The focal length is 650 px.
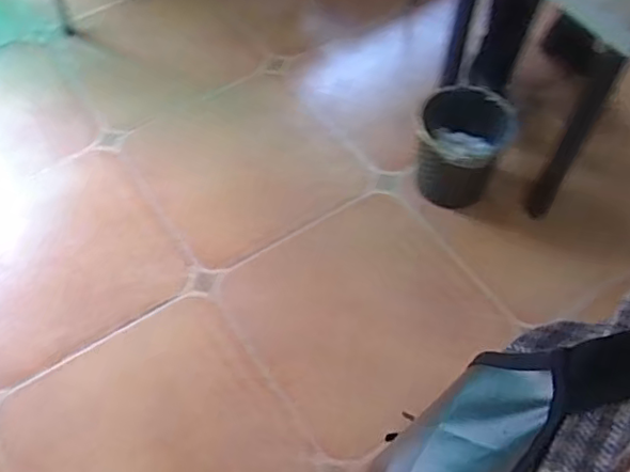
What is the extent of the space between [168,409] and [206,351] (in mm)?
165

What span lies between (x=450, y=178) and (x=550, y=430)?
65.00 inches

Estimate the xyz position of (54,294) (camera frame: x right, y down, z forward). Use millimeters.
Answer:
(-700, 157, 1746)

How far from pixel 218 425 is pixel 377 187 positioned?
81.8 cm

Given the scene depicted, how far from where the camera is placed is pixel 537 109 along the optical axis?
6.793 feet

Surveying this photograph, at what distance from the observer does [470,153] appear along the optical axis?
5.593 ft

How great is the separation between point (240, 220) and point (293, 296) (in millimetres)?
390

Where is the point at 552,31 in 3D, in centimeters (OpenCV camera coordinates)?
(79.6, -68.5, 217.2)

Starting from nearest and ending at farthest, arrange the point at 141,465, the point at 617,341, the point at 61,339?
the point at 617,341, the point at 141,465, the point at 61,339

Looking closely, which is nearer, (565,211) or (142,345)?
(142,345)

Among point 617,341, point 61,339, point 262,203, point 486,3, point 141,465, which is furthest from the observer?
point 486,3

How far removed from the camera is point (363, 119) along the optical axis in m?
2.250

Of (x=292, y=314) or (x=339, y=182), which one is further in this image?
(x=339, y=182)

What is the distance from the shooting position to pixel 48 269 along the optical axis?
1.792 m

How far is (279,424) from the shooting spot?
5.113 feet

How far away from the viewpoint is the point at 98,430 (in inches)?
60.67

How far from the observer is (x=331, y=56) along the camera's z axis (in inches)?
90.58

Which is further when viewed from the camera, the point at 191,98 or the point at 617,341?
the point at 191,98

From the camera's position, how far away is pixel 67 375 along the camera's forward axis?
156.8cm

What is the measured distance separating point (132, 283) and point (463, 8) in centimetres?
153.3

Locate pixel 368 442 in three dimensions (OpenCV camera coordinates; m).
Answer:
(0.128, 0.491, 1.541)

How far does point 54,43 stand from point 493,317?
1778 millimetres

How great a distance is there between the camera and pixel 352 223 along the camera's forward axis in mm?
1885
